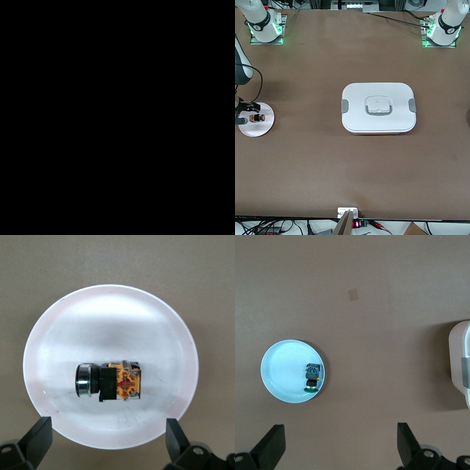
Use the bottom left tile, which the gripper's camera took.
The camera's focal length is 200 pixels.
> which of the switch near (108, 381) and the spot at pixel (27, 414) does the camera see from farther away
spot at pixel (27, 414)
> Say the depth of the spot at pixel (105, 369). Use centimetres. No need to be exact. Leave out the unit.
20
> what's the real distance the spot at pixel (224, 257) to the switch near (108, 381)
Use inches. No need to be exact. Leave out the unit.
7
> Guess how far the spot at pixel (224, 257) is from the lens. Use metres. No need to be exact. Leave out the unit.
0.19
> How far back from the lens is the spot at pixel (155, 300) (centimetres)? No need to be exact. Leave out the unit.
19
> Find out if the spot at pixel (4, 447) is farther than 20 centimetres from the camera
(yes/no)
no
